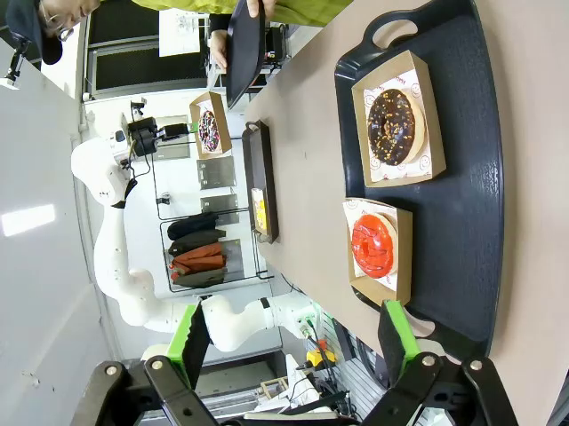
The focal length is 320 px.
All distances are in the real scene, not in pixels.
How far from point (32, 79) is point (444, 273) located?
345.3 cm

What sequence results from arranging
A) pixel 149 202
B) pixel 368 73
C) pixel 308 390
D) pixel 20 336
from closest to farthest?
pixel 368 73, pixel 308 390, pixel 20 336, pixel 149 202

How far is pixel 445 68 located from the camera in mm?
294

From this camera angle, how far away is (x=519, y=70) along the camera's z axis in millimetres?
212

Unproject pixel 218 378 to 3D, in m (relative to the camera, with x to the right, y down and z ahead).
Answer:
(-1.159, 2.724, 5.023)

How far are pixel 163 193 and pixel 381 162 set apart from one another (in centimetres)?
426.3

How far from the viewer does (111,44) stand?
3.70 metres

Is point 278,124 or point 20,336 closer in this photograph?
point 278,124

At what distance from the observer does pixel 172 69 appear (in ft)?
13.44

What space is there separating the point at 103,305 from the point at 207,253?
1.74m

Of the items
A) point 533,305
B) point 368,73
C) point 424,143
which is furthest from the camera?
point 368,73

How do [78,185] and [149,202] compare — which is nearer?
[78,185]

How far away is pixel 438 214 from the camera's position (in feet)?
1.14

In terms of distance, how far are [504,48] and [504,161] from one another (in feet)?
0.36

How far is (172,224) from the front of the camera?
4151 millimetres

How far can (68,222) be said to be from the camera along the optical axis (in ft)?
10.66

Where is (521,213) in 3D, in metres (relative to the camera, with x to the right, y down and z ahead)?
(0.218, -0.007, 0.242)

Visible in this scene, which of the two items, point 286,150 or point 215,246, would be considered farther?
point 215,246

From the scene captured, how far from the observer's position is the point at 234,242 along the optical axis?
468.2 cm

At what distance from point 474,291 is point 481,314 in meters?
0.03

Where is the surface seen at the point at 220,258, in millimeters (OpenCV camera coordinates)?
(-922, 536, 4460)

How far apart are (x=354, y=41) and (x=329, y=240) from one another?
1.263 ft

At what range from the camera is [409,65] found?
31.9 centimetres
